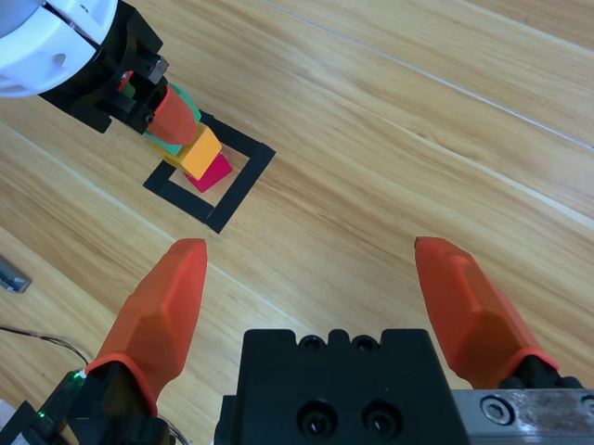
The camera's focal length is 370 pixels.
From the lens, the spot at pixel [368, 147] is about 0.365 m away.
The nearer to the camera, of the spot at pixel [466, 340] and the spot at pixel [563, 174], is the spot at pixel [466, 340].
The nearer to the camera, of the spot at pixel [494, 225] and the spot at pixel [19, 172], is the spot at pixel [494, 225].
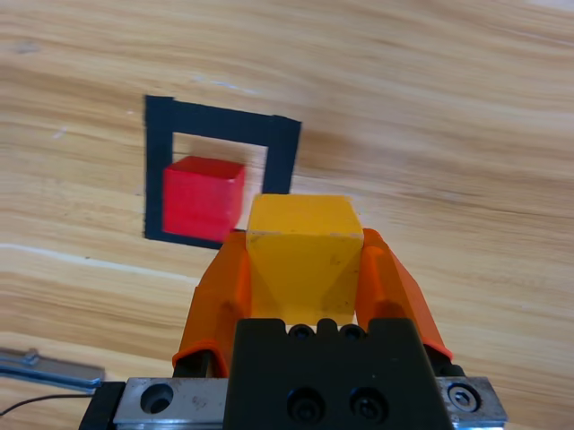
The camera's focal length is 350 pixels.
From the lens, the spot at pixel [146, 238] is about 0.264 m away.
The nearer to the camera, of the spot at pixel [323, 111] and the spot at pixel [334, 318], is the spot at pixel [334, 318].
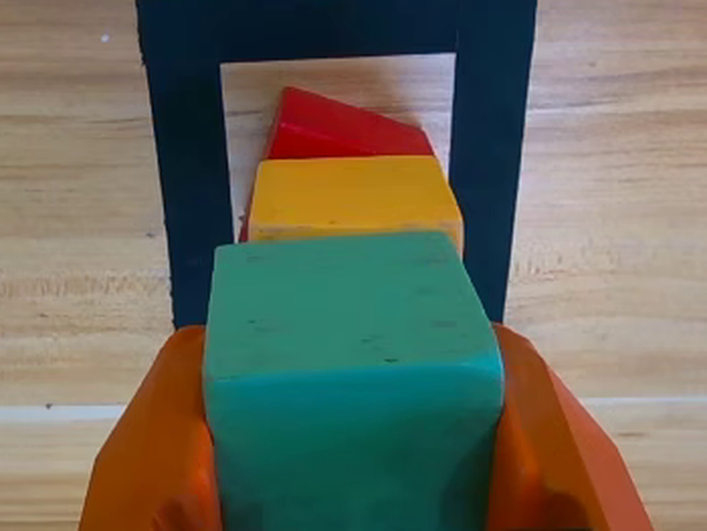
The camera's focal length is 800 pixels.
From the lens, the spot at pixel [427, 7] is about 0.209 m away.
The nearer to the camera, of the spot at pixel [128, 186] and the spot at pixel [7, 457], is the spot at pixel [128, 186].
